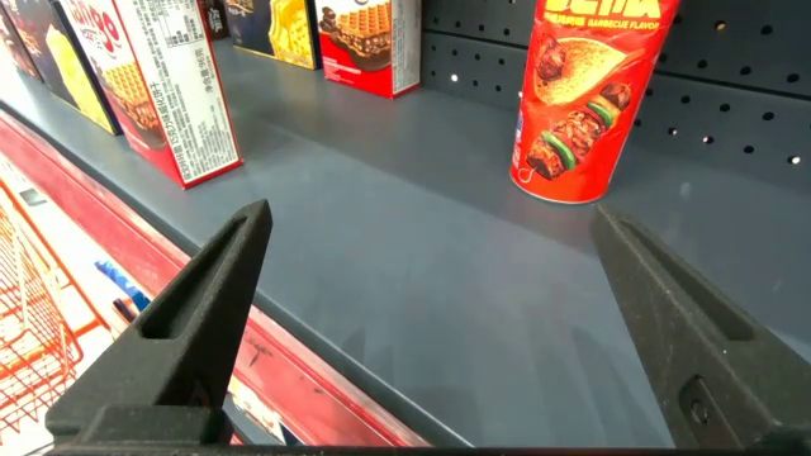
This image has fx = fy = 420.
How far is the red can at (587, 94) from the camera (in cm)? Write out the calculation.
Actual span ≈ 7.4 cm
Endpoints: (523, 82), (639, 105)
Apparent span = √((639 - 523)² + (105 - 82)²) = 118 px
Distance from the camera = focal length · actual span / apparent span = 420 · 7.4 / 118 = 26.3 cm
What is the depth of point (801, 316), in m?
0.233
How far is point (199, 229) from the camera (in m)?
0.280
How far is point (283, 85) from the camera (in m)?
0.471
